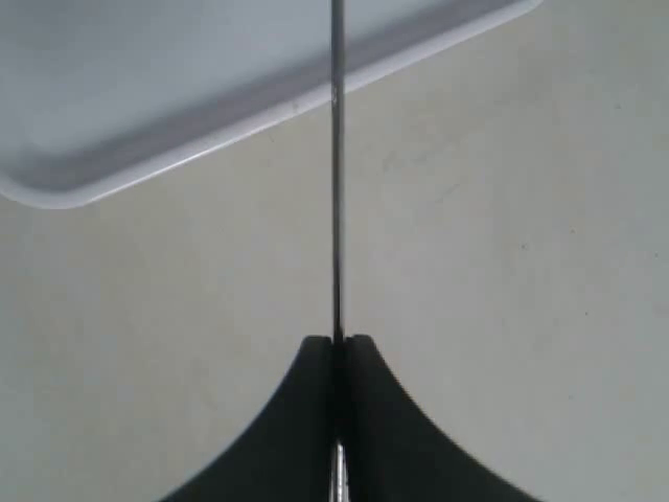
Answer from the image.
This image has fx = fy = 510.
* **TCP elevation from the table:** 102 mm.
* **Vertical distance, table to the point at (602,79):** 0 mm.
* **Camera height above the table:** 217 mm.
